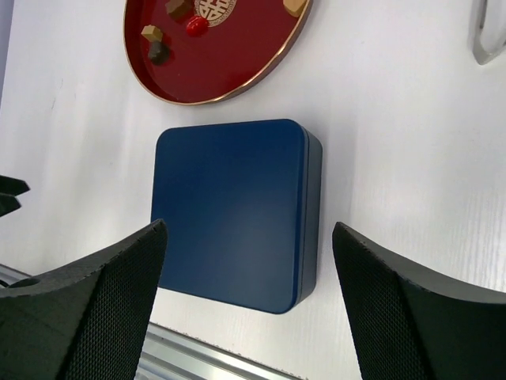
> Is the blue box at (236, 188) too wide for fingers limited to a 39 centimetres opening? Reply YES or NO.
NO
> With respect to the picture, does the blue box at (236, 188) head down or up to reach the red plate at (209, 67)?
up
